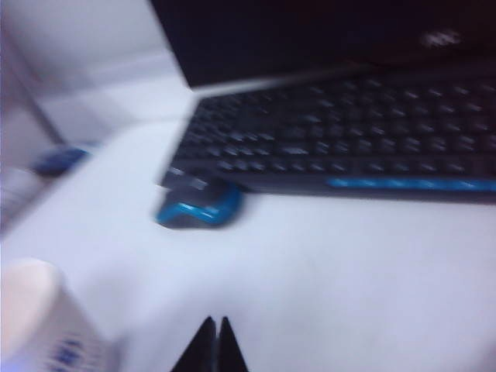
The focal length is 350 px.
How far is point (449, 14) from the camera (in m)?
0.285
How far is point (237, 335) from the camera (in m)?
0.241
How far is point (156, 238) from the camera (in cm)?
35.7
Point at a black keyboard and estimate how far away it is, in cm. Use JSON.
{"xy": [411, 135], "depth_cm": 29.4}
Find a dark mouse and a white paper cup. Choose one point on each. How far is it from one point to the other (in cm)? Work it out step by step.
Dark mouse: at (205, 201), depth ≈ 32.4 cm
White paper cup: at (49, 336), depth ≈ 18.6 cm
Difference across the image ≈ 9.1 cm
Depth difference = 32.4 - 18.6 = 13.8 cm
Straight-line distance = sqrt(difference across the image^2 + depth difference^2) = sqrt(9.1^2 + 13.8^2) = 16.5 cm
